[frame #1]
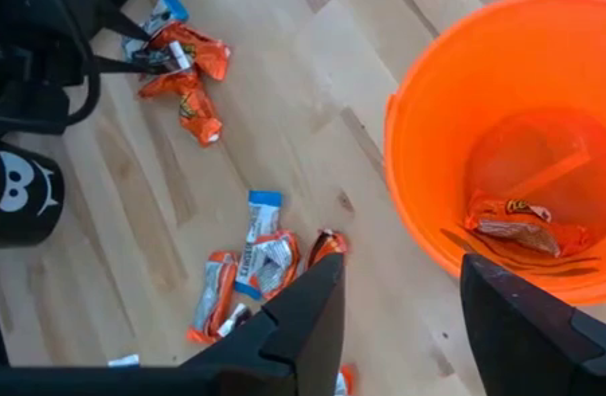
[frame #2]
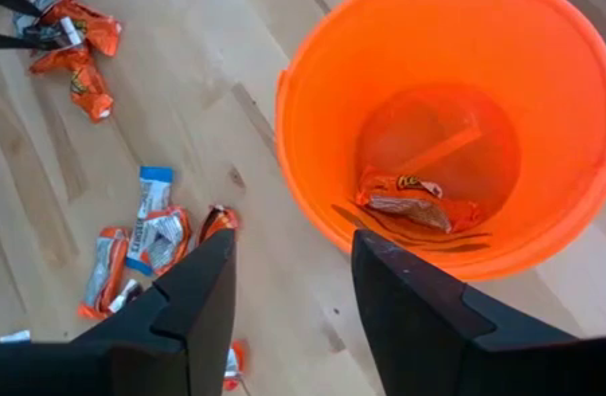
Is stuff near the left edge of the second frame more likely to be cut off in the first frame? no
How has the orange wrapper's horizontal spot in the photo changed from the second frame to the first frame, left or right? right
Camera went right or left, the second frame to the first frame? left
